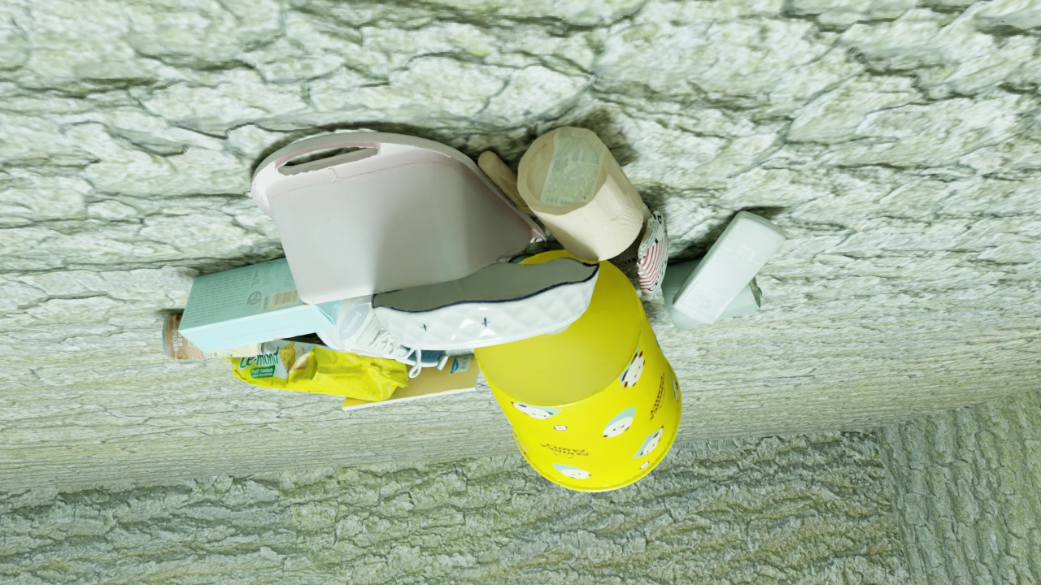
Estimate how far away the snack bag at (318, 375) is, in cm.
104.5
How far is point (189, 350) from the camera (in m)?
0.93
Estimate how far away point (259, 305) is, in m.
0.79
